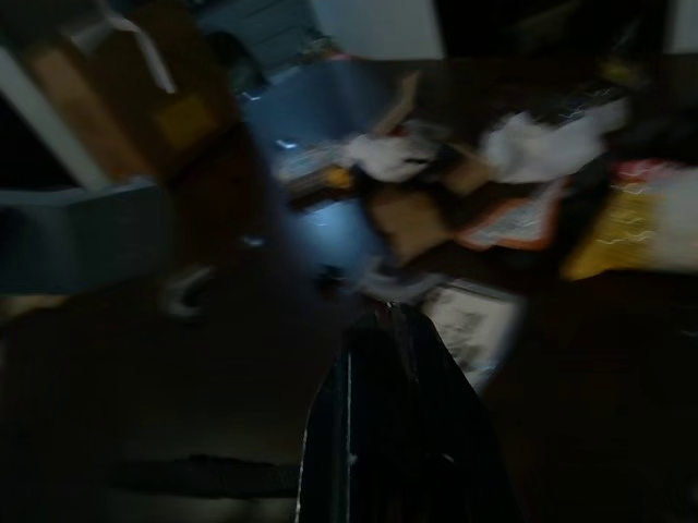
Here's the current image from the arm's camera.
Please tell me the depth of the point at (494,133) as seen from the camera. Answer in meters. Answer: 0.385 meters
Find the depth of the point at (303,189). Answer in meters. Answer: 0.473 meters
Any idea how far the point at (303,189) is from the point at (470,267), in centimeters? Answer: 23.3 centimeters
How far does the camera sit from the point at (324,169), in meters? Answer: 0.468 meters
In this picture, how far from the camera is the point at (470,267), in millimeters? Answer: 296 millimeters
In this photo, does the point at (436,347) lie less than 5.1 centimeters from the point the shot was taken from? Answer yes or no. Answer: no
